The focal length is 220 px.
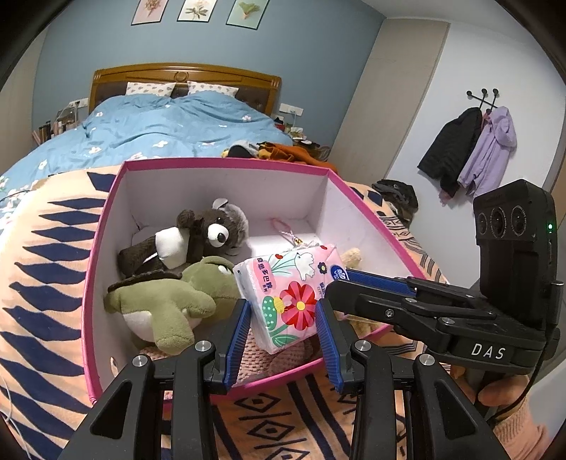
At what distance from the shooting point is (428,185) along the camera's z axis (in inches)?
51.98

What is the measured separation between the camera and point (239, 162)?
0.834 feet

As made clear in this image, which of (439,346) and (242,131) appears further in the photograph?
(242,131)

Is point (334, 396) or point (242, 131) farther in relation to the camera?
point (242, 131)

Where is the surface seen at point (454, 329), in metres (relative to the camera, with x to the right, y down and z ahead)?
(0.073, 0.034, 0.068)

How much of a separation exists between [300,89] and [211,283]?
222.7 centimetres

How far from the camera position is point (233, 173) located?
26.2cm

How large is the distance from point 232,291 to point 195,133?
3.609ft

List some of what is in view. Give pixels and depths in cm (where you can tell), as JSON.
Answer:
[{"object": "blue-quilted bed", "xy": [170, 131]}, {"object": "brown bear", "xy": [198, 237], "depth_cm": 22.5}, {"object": "open pink box", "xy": [99, 248], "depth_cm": 11.7}, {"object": "floral tissue pack", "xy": [290, 294], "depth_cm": 11.9}, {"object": "green plush turtle", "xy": [170, 301], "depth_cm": 13.3}]

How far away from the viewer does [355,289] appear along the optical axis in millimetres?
114

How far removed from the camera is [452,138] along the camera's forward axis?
993 mm

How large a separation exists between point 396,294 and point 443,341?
0.04m

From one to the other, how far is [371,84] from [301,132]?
3.061ft

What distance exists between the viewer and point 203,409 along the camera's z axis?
0.05 m

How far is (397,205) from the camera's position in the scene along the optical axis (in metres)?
1.41

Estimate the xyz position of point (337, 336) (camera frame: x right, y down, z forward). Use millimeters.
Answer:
(22, 36, 84)

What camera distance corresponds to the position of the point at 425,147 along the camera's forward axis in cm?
128.9

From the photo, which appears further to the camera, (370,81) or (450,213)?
(370,81)
